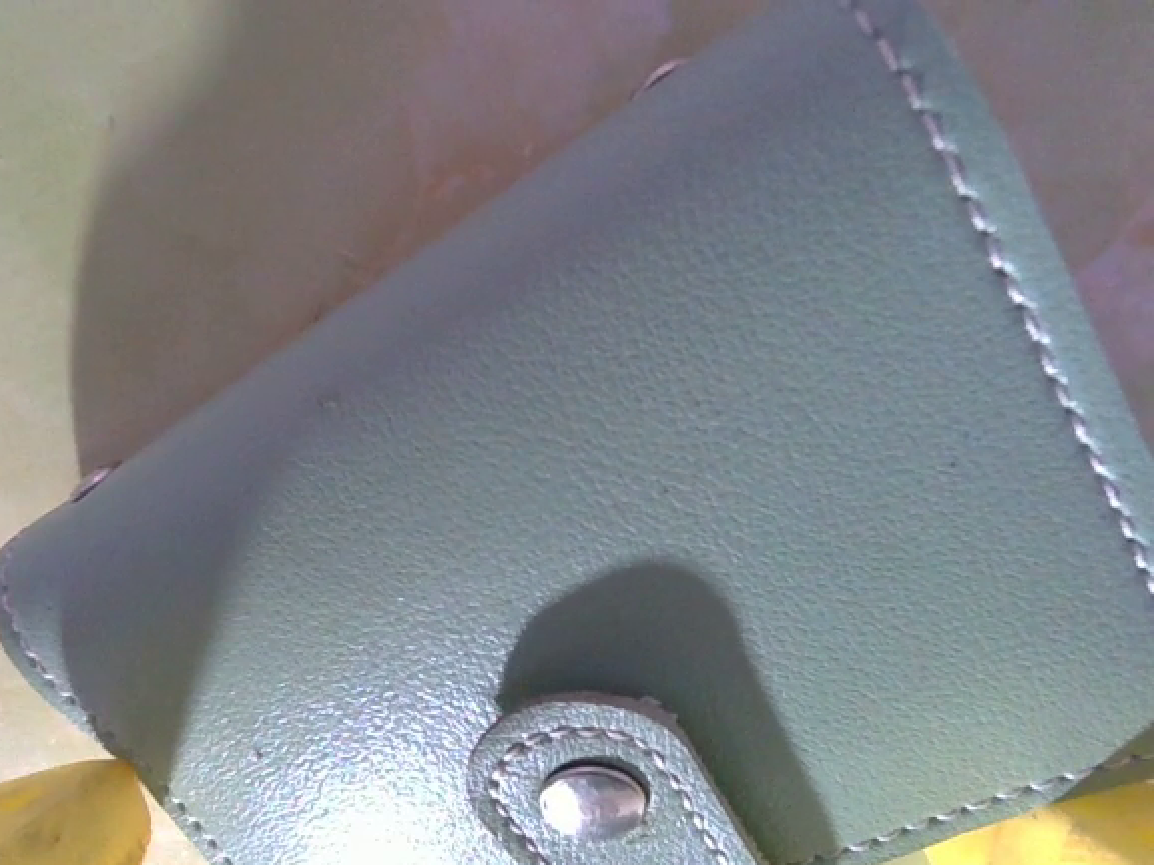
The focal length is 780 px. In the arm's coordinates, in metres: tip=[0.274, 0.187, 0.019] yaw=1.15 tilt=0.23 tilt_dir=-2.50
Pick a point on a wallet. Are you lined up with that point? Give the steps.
Wallet: at (669, 562)
Where the gripper would land: (532, 788)
Offset right in the picture ≈ 0.016 m
Offset up in the picture ≈ 0.036 m
Picture right, in the arm's axes = (cos(yaw), sin(yaw)) = (cos(1.15), sin(1.15)) = (0.408, 0.913)
Picture up, in the arm's axes = (-sin(yaw), cos(yaw)) = (-0.913, 0.408)
Move = offset right × picture right + offset up × picture up = 0.016 × (0.408, 0.913) + 0.036 × (-0.913, 0.408) = (-0.026, 0.029) m
Target = tip + move = (0.274, 0.187) + (-0.026, 0.029) = (0.248, 0.216) m
Distance to move = √((-0.026)² + 0.029²) = 0.039 m
Lined up (within 0.02 m)? 0.039 ≥ 0.02, so no
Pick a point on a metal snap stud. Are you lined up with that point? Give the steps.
Metal snap stud: at (589, 801)
Where the gripper would land: (532, 788)
Offset right in the picture ≈ 0.010 m
Offset up in the picture ≈ 0.013 m
Picture right, in the arm's axes = (cos(yaw), sin(yaw)) = (cos(1.15), sin(1.15)) = (0.408, 0.913)
Picture up, in the arm's axes = (-sin(yaw), cos(yaw)) = (-0.913, 0.408)
Move = offset right × picture right + offset up × picture up = 0.010 × (0.408, 0.913) + 0.013 × (-0.913, 0.408) = (-0.008, 0.014) m
Target = tip + move = (0.274, 0.187) + (-0.008, 0.014) = (0.266, 0.201) m
Distance to move = √((-0.008)² + 0.014²) = 0.016 m
Lined up (within 0.02 m)? 0.016 < 0.02, so yes
